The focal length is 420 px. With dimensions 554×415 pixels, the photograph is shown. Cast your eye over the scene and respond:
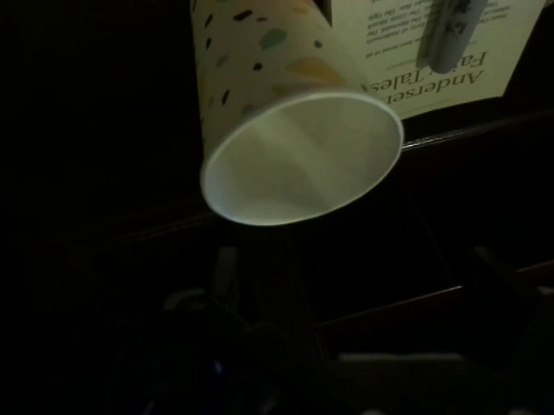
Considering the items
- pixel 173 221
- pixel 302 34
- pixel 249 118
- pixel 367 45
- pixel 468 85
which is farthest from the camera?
pixel 173 221

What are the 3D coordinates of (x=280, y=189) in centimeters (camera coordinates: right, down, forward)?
(0.2, -0.9, 20.7)

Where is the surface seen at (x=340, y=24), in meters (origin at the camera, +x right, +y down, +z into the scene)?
(0.035, -0.101, 0.233)

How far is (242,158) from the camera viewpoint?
19.1 centimetres

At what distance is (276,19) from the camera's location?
169 millimetres

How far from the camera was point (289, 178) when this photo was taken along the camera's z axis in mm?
208

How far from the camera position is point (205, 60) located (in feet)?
0.590

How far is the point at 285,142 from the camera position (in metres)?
0.207

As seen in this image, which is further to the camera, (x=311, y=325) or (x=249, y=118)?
(x=311, y=325)

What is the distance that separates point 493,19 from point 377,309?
0.225 meters

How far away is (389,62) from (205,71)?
0.457ft

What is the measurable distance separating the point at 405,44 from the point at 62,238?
31.9 centimetres

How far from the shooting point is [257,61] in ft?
0.514

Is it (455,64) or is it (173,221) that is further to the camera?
(173,221)

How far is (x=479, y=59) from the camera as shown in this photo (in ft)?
0.932

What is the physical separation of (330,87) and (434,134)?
275 millimetres

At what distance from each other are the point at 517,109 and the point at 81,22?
0.358 metres

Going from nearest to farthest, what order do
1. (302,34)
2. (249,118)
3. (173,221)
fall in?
1. (249,118)
2. (302,34)
3. (173,221)

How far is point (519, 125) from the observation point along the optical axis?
40.8 cm

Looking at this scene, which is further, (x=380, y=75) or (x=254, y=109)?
(x=380, y=75)

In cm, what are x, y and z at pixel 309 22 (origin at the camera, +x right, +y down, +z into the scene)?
(1.3, -7.5, 17.1)

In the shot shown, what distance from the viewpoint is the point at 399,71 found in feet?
0.912

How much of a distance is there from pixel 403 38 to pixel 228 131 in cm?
15.8
